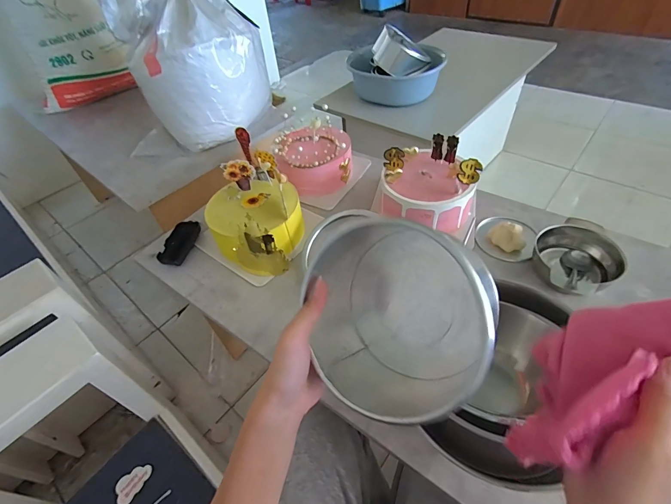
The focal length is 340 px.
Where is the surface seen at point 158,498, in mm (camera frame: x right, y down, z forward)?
(-301, 419, 576)

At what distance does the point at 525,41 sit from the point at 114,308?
6.215ft

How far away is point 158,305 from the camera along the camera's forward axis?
4.082ft

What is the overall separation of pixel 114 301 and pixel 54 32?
0.897 meters

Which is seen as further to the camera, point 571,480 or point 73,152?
point 73,152

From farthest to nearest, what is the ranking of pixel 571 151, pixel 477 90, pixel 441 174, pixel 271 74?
pixel 271 74
pixel 571 151
pixel 477 90
pixel 441 174

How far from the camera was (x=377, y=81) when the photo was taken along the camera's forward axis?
108.8 centimetres

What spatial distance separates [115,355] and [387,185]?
2.250 feet

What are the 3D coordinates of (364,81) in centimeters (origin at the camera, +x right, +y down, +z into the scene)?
(9.4, -55.7, 111.0)

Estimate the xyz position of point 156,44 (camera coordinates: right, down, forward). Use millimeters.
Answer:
(-442, -511, 835)

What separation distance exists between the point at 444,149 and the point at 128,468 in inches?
32.45

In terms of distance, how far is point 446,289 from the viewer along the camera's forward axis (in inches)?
11.91

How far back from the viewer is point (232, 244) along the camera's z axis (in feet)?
1.996

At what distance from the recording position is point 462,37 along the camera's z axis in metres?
1.438

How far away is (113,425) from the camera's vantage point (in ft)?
3.095

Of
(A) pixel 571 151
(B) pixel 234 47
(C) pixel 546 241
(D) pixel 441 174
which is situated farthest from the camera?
(A) pixel 571 151

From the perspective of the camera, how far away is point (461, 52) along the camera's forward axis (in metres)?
1.472

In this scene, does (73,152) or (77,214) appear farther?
(77,214)

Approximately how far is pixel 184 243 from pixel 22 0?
3.491ft

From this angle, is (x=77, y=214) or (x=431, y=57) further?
(x=77, y=214)

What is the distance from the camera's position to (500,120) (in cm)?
145.3

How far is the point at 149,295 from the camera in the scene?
1253 millimetres

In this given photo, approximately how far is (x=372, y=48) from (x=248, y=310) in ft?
3.113
